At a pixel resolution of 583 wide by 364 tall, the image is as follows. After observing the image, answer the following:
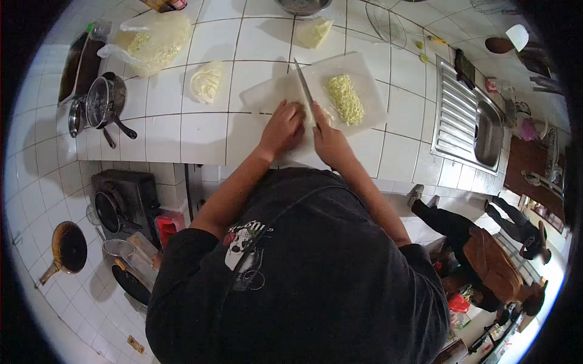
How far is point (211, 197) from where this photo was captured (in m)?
0.38

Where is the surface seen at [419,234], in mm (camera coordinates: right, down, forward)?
(1462, 550, 1707)

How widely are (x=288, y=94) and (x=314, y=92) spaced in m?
0.07

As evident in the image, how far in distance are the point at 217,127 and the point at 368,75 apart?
1.540 ft

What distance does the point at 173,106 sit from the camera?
451mm

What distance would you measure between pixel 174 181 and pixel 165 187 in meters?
0.05

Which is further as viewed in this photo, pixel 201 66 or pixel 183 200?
pixel 183 200

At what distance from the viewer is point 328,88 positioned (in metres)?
0.46

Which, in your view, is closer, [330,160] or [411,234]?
[330,160]

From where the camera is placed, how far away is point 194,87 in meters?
0.41

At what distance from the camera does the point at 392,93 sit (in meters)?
0.47

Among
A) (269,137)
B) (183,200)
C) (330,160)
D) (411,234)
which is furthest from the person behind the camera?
(411,234)

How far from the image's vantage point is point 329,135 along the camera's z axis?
1.354 ft

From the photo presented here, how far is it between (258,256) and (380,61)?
1.987ft

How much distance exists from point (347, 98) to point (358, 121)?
0.07 metres

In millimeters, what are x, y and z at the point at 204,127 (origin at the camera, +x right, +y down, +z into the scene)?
(-252, -174, 484)

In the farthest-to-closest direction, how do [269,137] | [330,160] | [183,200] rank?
[183,200] → [269,137] → [330,160]

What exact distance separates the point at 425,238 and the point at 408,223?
574mm

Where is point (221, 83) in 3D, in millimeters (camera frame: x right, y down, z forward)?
(-197, -292, 442)

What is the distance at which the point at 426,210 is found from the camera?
4.975 feet

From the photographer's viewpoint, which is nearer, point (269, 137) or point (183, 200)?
point (269, 137)

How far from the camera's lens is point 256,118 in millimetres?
481

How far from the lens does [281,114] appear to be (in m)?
0.44
